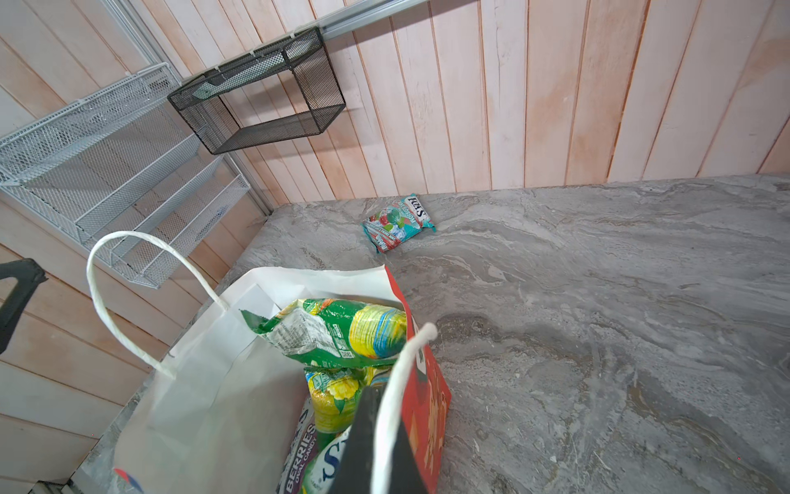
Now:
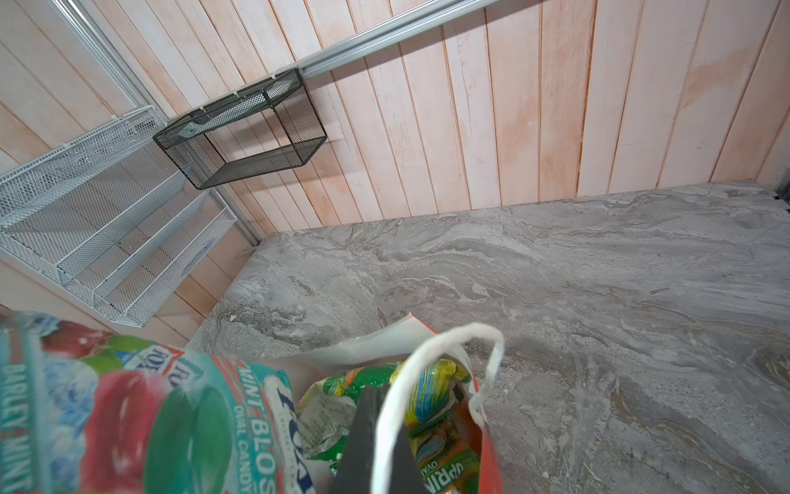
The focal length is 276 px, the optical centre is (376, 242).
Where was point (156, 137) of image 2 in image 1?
[170, 97]
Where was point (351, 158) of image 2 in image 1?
[369, 129]
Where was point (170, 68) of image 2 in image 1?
[184, 23]
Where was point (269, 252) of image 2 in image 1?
[281, 222]
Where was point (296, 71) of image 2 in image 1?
[317, 30]
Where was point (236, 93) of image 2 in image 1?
[252, 52]
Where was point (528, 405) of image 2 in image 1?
[539, 390]
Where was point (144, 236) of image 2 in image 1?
[159, 199]
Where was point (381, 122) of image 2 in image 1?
[403, 91]
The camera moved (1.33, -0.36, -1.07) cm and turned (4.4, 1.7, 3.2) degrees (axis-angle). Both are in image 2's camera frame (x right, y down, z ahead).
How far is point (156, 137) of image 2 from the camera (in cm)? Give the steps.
Same point in image 1: (170, 97)
Lens distortion: small, but non-square pixels can throw off triangulation
Estimated depth: about 57.8 cm
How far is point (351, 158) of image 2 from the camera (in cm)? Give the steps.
Same point in image 1: (369, 129)
Lens distortion: small
With the camera's turn undone = (369, 129) rotated by (-4.4, -1.7, -3.2) degrees = (356, 154)
Parallax in x = 356 - 351 = 5 px, too small to triangulate
Estimated depth: about 65.9 cm
